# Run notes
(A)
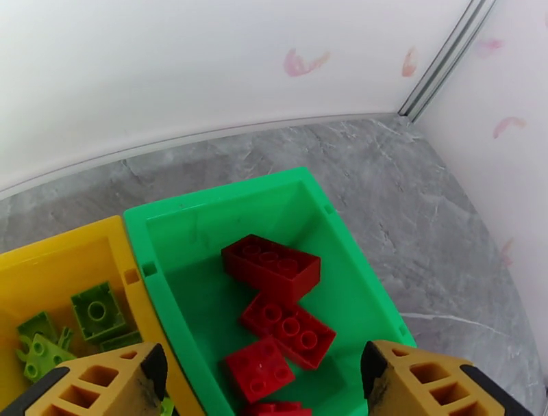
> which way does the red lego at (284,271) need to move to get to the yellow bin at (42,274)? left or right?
left
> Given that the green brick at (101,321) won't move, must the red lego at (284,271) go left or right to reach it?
left
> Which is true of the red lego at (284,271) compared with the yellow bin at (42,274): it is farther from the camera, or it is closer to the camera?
farther
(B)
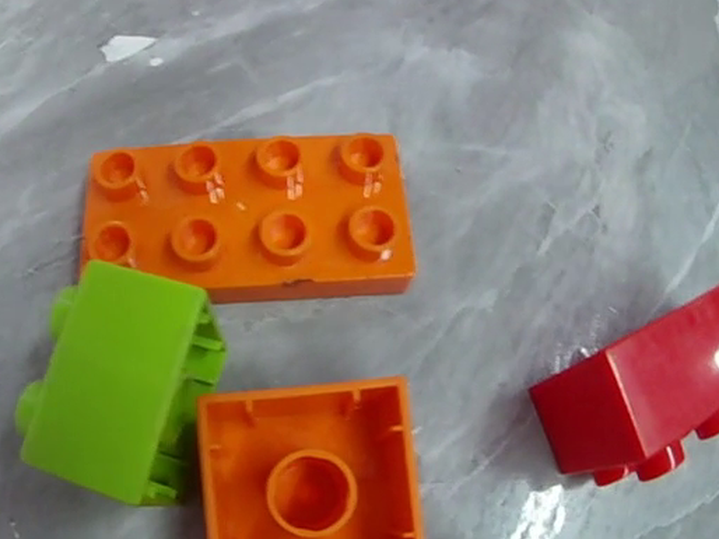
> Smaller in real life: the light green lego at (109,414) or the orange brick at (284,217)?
light green lego
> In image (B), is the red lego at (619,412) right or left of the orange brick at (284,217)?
right
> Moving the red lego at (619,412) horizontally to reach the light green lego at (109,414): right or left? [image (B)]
left
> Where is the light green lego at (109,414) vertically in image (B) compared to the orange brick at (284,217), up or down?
down
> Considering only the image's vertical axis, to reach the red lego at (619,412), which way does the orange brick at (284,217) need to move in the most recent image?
down
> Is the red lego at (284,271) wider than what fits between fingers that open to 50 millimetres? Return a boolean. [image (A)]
false
